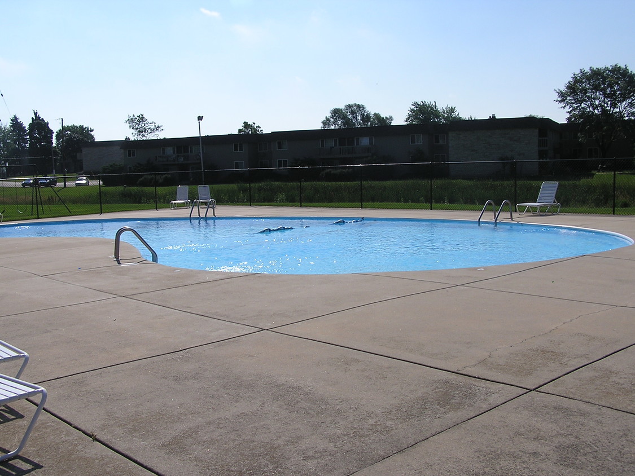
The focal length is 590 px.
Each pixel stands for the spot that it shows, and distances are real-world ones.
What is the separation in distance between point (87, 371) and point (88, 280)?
453cm

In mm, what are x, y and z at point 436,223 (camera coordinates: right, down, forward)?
(3982, -481, 19828)

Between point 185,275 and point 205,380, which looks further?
point 185,275

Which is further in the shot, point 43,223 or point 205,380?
point 43,223

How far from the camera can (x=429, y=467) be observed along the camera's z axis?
321cm

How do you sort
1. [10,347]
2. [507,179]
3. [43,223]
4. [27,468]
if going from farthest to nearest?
1. [507,179]
2. [43,223]
3. [10,347]
4. [27,468]

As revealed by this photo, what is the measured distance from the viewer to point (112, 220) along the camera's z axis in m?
24.0

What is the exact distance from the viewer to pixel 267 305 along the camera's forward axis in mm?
7062

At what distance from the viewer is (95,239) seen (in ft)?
47.5

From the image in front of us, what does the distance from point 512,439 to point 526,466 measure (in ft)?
1.01

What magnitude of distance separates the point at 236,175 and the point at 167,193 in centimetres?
2647

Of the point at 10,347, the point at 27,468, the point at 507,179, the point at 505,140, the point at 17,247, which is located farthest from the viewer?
the point at 505,140

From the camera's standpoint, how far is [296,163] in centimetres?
6319

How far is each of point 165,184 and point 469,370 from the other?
58.0m

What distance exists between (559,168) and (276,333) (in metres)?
53.8

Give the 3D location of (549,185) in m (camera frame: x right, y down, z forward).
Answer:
(8.14, -1.85, 20.80)

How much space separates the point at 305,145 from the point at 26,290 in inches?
2258

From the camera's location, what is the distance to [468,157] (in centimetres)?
5472

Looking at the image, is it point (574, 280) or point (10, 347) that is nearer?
point (10, 347)

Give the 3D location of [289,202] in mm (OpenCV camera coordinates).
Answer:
(-1455, -1848, 30578)

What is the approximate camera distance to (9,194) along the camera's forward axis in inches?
1628

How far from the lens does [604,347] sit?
5148 millimetres

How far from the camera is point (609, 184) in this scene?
2431cm
